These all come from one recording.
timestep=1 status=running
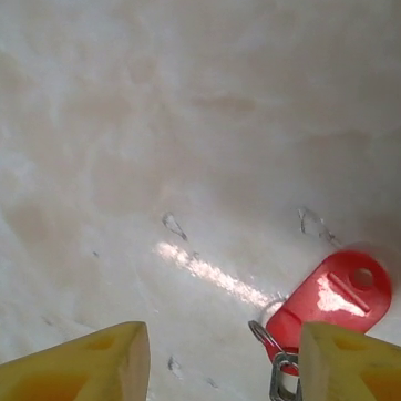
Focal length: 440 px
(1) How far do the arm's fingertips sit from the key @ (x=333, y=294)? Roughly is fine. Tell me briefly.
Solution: About 0.05 m.
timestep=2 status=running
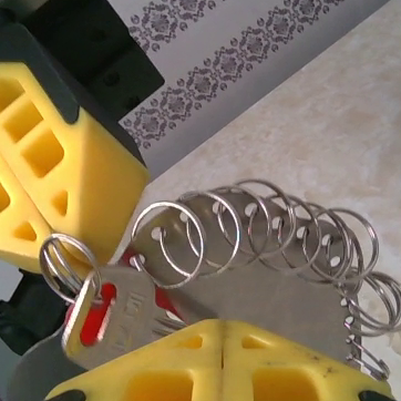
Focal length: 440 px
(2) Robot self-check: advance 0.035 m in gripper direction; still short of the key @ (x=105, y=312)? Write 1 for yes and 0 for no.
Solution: 0
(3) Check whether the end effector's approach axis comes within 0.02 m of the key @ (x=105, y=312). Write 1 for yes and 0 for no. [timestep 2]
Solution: 0
